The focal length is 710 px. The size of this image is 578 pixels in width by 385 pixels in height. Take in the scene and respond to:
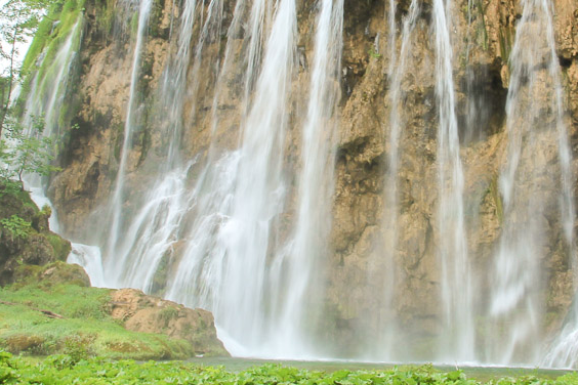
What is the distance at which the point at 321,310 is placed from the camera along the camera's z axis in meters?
18.9

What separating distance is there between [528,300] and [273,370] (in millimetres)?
12104

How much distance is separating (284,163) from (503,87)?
670cm

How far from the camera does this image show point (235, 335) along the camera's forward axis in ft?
62.5

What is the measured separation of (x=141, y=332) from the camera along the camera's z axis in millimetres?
16293

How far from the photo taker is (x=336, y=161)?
19.6m

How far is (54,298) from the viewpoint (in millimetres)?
18875

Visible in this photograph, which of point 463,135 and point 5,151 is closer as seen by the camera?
point 463,135

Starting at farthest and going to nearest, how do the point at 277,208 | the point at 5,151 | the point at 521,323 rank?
the point at 5,151 → the point at 277,208 → the point at 521,323

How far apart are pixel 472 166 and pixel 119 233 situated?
491 inches

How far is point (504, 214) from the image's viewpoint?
57.1 ft

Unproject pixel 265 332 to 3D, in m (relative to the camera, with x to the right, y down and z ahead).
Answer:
(-0.51, 3.52, 19.05)

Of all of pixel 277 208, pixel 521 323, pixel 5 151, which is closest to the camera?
pixel 521 323

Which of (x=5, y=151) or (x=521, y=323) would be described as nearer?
(x=521, y=323)

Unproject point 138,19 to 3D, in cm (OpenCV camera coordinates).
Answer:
(-564, -660, 2757)

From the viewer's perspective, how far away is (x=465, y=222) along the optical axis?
17.8 m

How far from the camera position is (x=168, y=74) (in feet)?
84.5

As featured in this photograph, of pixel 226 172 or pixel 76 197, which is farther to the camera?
pixel 76 197

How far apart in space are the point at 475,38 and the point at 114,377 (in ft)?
47.7

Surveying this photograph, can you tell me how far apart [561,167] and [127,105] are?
53.6 feet

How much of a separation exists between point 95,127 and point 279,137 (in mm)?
10003

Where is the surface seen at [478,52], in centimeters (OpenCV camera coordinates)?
(497, -367, 1809)

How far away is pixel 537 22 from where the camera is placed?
17631 mm
